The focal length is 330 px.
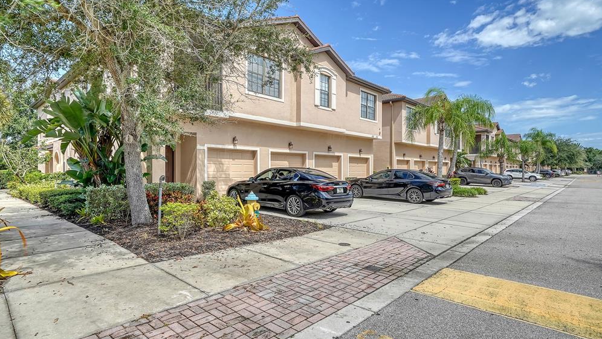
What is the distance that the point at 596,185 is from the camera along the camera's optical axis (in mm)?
33573

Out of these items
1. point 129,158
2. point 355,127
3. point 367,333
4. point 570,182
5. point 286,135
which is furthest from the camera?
point 570,182

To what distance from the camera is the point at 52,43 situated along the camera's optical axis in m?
6.74

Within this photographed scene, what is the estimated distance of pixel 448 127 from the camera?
66.9 ft

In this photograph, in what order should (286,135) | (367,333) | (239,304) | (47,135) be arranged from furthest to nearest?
(286,135) > (47,135) > (239,304) > (367,333)

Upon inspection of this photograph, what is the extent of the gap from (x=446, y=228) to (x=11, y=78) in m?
10.6

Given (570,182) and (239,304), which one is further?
(570,182)

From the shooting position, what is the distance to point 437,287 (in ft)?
14.9

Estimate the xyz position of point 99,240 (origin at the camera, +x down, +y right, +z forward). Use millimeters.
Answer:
(1457, -4119, 6654)

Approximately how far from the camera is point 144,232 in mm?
7137

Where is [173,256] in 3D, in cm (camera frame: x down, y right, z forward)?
(151, -222, 565)

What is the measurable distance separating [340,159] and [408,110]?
8.74m

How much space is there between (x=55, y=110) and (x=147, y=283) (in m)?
7.20

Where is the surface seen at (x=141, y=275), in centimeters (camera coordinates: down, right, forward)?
(153, -229, 468)

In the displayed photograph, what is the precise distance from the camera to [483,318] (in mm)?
3609

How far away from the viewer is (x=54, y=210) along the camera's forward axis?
10.5 m

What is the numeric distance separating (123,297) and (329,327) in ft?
8.16

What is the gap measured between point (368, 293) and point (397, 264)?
1437 millimetres

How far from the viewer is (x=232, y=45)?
26.8ft

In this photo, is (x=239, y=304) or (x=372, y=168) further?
(x=372, y=168)

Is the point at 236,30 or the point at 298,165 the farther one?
the point at 298,165

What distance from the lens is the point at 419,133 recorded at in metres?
25.3

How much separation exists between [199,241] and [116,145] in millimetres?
7585
